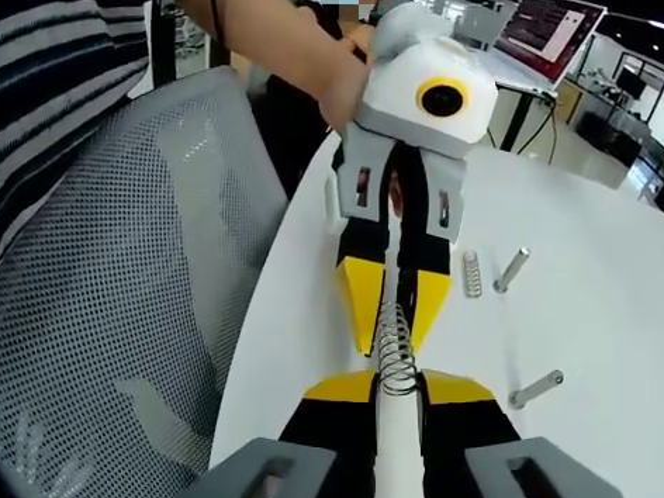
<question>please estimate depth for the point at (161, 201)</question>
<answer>19.6 cm</answer>
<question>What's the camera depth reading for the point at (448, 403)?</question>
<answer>7.9 cm</answer>
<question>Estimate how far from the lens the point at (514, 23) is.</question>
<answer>55.0 cm</answer>
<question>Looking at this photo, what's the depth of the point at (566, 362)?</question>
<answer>21.2 cm</answer>
